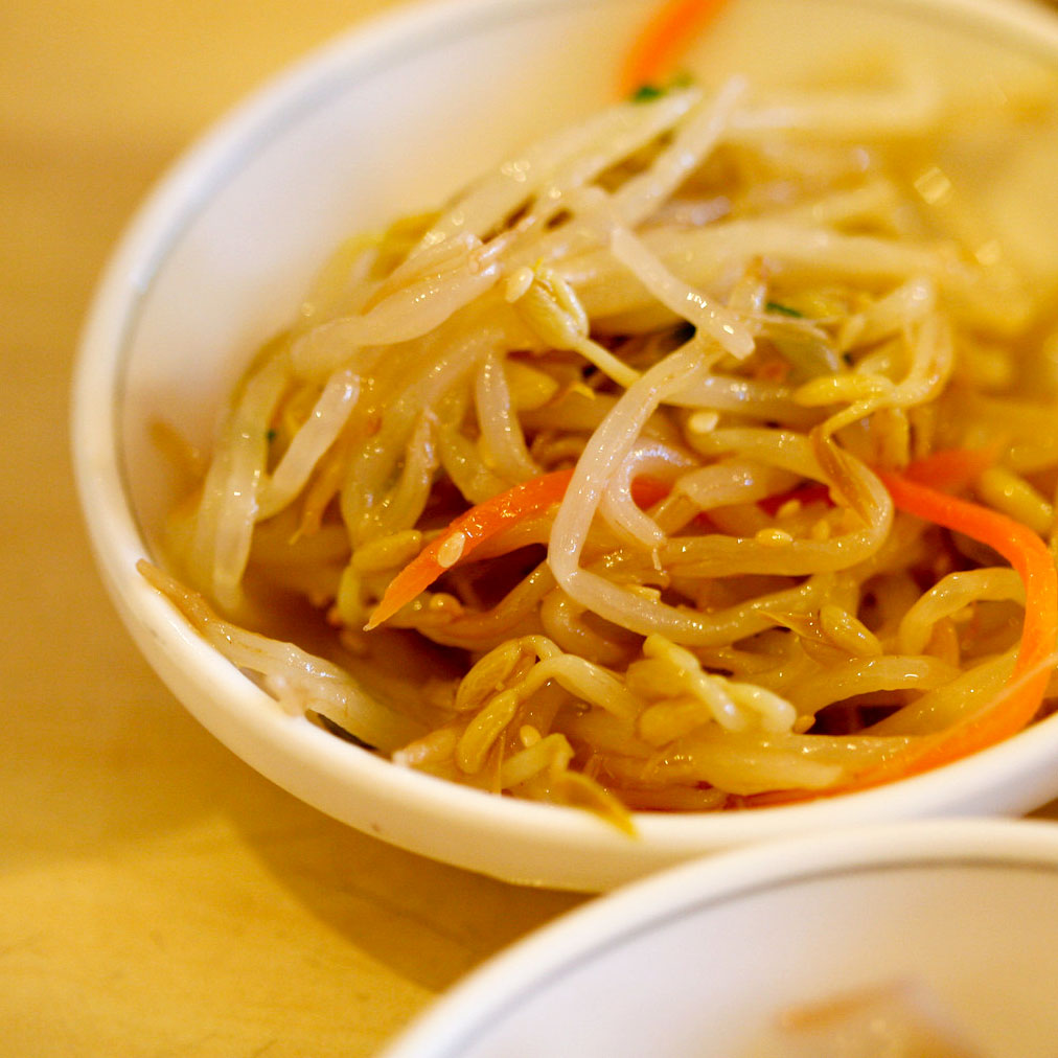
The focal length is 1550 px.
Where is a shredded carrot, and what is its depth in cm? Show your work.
Location: (469, 537)
Edge pixels: (366, 626), (569, 469)
Size in the image = sqrt((569 - 366)^2 + (626 - 469)^2) = 257 px
Real size ≈ 2.4 cm
Depth = focal length * real size / size in the image = 1550 * 2.4 / 257 = 14.5 cm
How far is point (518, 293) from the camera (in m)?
0.149
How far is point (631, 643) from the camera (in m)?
0.150
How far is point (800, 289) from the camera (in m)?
0.167
